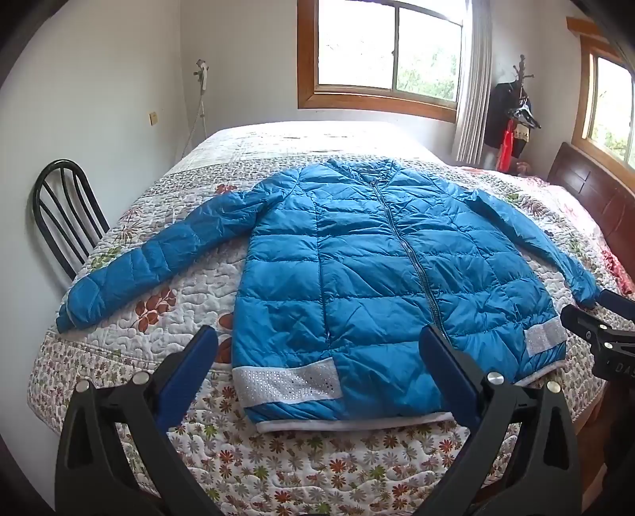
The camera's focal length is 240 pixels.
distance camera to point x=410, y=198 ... 18 in
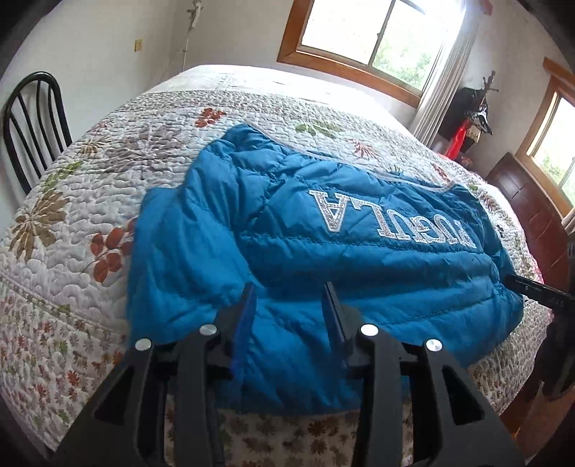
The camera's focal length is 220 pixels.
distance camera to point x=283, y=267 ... 6 in
